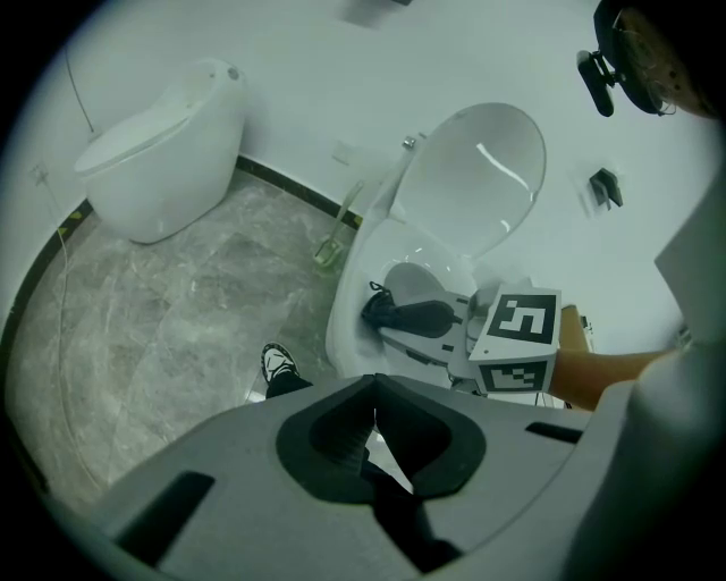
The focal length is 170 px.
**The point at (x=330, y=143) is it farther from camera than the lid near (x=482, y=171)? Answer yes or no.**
Yes

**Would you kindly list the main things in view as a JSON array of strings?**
["toilets", "toilet brush", "grippers", "black-and-white square markers", "shoe", "person's arm", "tiled floor", "white wall"]

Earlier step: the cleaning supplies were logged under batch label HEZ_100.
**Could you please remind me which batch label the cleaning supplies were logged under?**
The cleaning supplies were logged under batch label HEZ_100.

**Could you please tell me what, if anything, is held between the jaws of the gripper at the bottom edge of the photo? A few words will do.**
Nothing, it appears empty

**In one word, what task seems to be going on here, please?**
Cleaning

